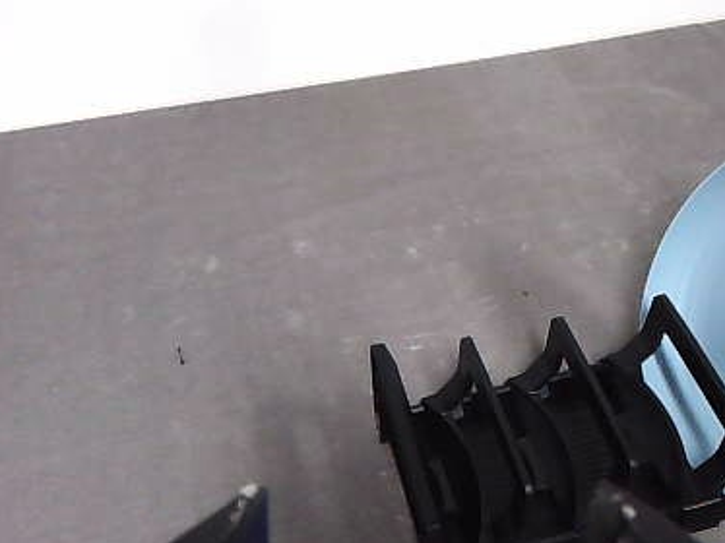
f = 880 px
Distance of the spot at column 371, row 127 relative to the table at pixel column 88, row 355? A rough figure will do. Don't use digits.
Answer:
twelve inches
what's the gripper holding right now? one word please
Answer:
nothing
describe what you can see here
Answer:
a greyish-brown surface with a few small marks fills most of the view, with a bright white area along the top. a black slotted rack sits at the lower right, next to a rounded light blue item that's partly cut off. dark gripper tips poke in at the bottom edge.
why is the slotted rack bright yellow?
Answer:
it isn't, the rack is black
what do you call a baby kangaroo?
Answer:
a joey
